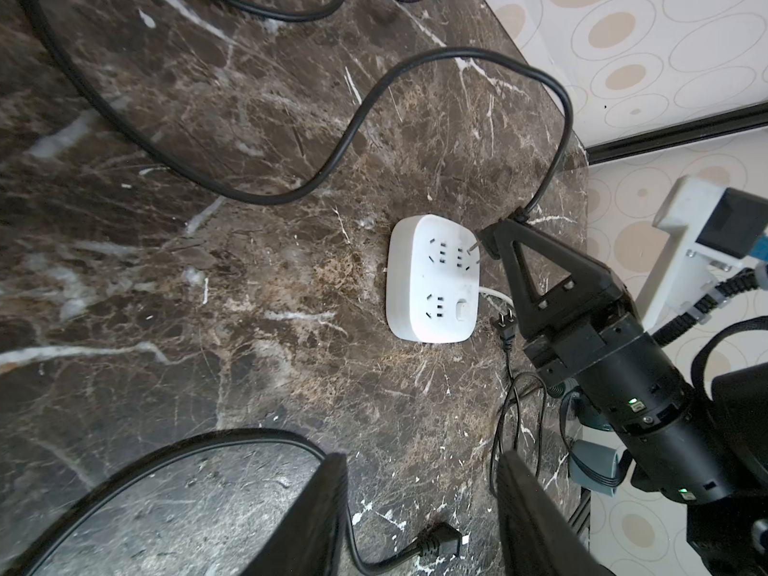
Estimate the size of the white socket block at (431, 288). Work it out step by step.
Actual span: about 9.5 cm
Edge pixels: (429, 342), (436, 216)
Apparent span = sqrt((436 - 429)^2 + (342 - 216)^2) = 126 px
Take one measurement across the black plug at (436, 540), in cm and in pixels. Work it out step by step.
Actual span: about 3.8 cm
Edge pixels: (421, 541), (462, 539)
Apparent span = sqrt((462 - 421)^2 + (541 - 539)^2) = 41 px
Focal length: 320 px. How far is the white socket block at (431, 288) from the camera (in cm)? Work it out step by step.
Distance from the camera = focal length * actual span / apparent span = 320 * 9.5 / 126 = 24.1 cm
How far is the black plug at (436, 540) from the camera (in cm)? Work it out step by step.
Distance from the camera = focal length * actual span / apparent span = 320 * 3.8 / 41 = 29.7 cm
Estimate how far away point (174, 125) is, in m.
0.156
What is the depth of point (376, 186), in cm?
25.3
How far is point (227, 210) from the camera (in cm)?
17.3
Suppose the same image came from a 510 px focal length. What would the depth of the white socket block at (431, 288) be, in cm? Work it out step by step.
Distance from the camera = focal length * actual span / apparent span = 510 * 9.5 / 126 = 38.5 cm
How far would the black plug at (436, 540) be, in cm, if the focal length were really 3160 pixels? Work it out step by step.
Distance from the camera = focal length * actual span / apparent span = 3160 * 3.8 / 41 = 292.9 cm
